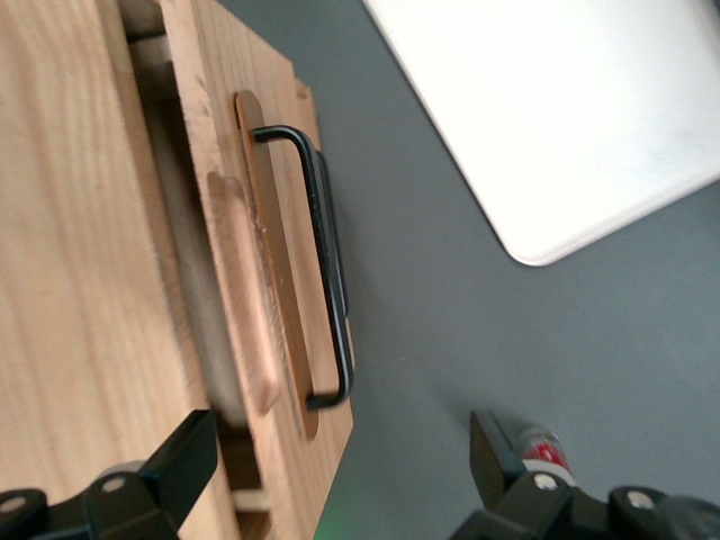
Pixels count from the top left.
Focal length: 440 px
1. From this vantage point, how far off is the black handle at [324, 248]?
240 millimetres.
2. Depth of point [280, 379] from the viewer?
228 millimetres.
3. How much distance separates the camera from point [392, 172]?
503 millimetres.
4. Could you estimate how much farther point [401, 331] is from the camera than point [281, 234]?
291 millimetres.
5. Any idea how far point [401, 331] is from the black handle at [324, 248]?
322 millimetres.
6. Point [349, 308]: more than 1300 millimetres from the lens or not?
No.
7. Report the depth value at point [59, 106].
201 millimetres.
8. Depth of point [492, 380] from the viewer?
536 millimetres.
